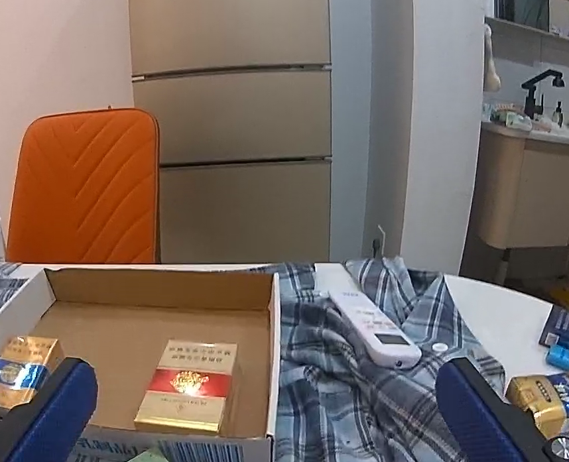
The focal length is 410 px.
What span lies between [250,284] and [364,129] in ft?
4.369

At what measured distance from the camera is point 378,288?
1.337 ft

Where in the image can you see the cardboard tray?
(162, 289)

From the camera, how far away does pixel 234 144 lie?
1.043 metres

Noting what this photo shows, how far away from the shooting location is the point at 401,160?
122.2cm

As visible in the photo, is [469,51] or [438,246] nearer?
[469,51]

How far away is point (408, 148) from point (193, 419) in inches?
42.62

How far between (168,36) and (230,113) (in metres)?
0.262

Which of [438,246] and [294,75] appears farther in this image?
[438,246]

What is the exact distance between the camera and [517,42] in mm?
1405

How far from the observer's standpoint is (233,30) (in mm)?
931

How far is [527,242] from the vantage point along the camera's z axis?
4.206ft

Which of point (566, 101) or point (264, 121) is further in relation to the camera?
point (566, 101)

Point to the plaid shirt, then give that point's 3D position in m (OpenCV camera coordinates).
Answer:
[368, 459], at (0.052, 0.137, 0.215)

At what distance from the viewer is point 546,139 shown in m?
1.118

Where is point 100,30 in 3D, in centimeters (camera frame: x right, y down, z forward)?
(-70.6, -78.9, 133.0)

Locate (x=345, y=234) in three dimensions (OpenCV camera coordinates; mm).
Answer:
(260, 17, 1736)

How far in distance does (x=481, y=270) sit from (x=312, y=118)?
1231 mm

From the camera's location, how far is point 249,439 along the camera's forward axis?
19.8 centimetres
